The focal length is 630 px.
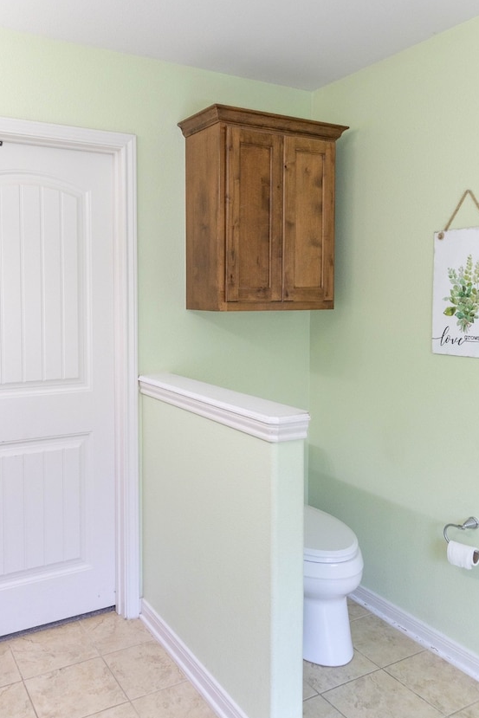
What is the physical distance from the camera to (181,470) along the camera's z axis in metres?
2.36

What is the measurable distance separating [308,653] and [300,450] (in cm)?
103

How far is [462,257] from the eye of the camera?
90.9 inches

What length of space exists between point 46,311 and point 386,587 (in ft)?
6.04

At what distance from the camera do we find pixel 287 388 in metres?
3.11

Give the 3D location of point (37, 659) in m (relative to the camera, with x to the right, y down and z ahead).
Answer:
(-0.77, 1.14, 2.41)

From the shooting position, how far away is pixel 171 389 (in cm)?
237

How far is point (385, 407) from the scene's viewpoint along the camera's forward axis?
2715 millimetres

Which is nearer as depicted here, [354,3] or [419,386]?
[354,3]

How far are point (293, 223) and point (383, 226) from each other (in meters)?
0.39

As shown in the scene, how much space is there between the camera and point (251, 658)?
1939mm

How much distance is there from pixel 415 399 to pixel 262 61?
1.53 m

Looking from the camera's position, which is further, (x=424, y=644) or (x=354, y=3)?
(x=424, y=644)

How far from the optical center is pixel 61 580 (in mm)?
2655

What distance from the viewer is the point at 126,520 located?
2690mm

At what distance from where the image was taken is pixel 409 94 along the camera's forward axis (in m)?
2.51

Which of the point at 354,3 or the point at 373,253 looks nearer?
the point at 354,3

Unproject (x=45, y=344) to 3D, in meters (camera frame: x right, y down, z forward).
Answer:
(-0.78, -0.06, 2.55)

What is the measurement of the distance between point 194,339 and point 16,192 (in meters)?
0.94

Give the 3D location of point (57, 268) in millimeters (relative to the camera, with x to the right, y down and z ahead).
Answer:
(-731, -362, 2545)

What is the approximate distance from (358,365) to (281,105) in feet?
4.15
